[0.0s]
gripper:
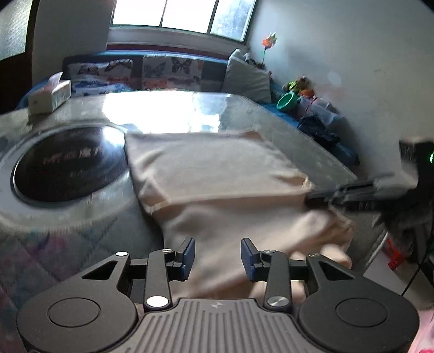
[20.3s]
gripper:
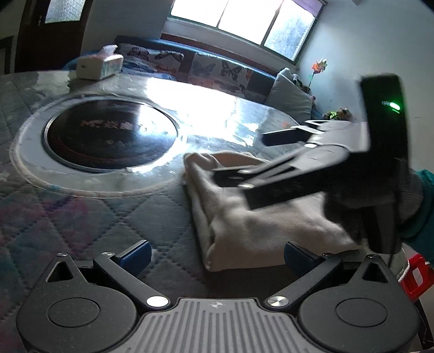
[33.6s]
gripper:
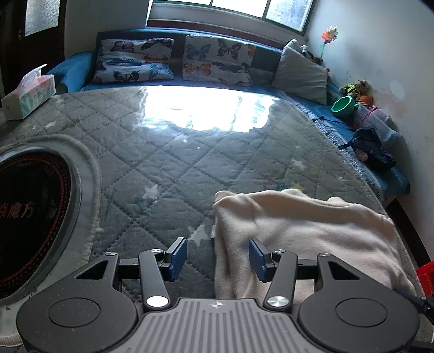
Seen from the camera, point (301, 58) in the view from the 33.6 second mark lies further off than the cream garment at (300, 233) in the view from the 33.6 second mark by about 1.494 m.
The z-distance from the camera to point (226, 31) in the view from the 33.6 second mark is 1.828 m.
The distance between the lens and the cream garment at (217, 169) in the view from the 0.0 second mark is 0.314 m.
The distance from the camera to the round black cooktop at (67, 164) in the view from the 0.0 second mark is 0.259 m.
